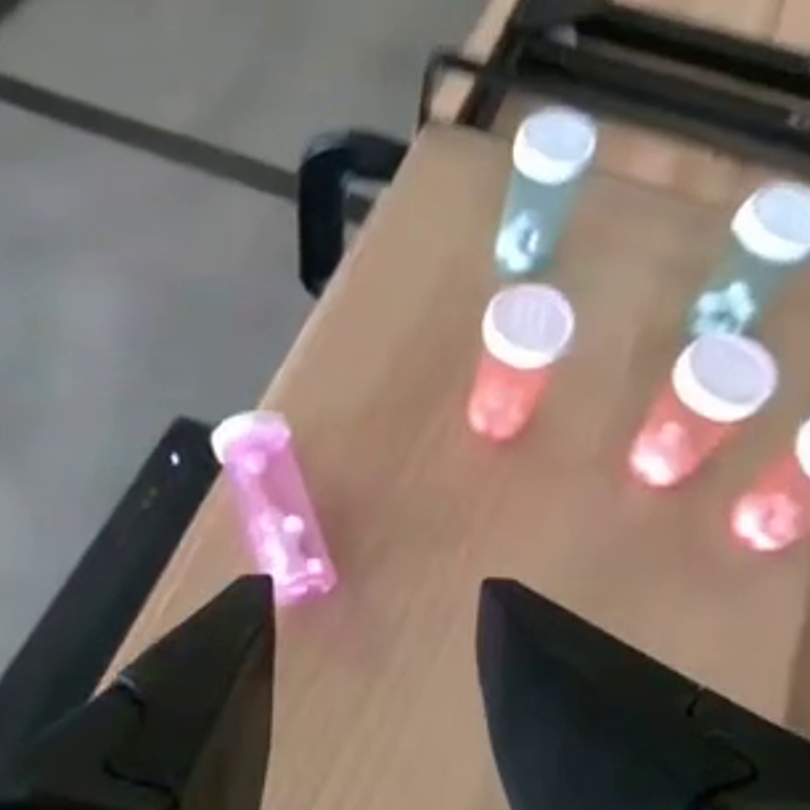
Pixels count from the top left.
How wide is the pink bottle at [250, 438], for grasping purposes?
0.9 inches.
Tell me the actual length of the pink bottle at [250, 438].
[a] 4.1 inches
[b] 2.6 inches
[b] 2.6 inches
